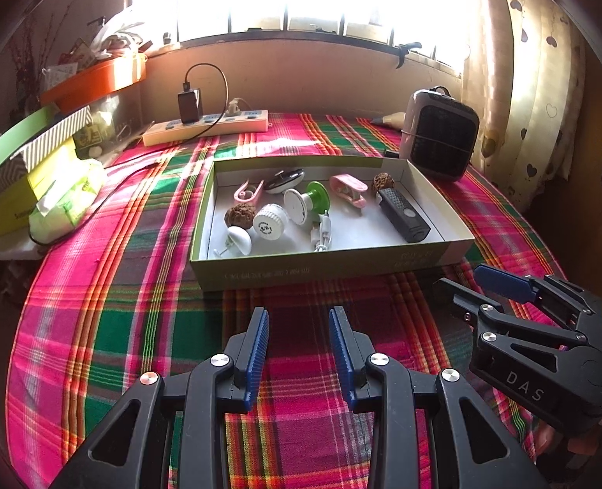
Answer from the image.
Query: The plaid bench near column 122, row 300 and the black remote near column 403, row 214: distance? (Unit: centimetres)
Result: 26.2 cm
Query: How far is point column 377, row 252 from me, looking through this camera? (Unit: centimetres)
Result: 16.4 cm
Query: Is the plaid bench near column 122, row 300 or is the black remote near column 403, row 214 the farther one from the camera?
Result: The black remote
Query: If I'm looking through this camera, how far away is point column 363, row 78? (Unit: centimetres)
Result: 49.9 cm
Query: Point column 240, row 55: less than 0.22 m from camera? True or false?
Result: False
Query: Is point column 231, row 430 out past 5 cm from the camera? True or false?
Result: True
